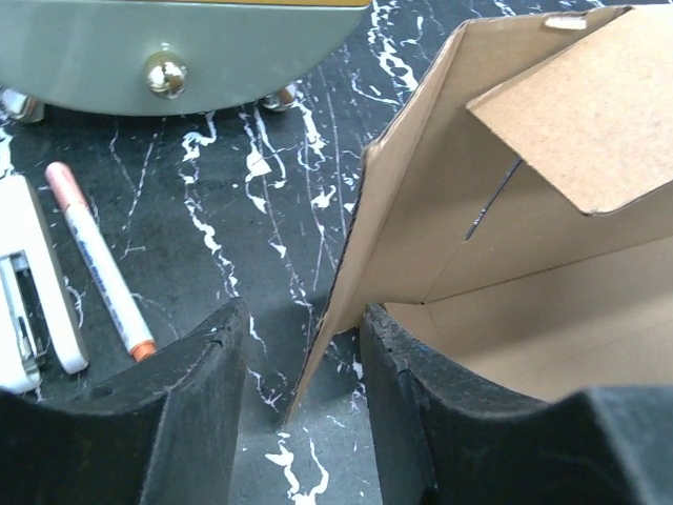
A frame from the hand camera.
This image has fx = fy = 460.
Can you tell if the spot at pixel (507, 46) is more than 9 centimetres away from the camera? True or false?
true
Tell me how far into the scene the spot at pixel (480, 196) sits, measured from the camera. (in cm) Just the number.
20.0
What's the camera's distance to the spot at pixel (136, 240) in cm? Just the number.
24.8
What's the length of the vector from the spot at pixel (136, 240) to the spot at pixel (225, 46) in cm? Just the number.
11.5
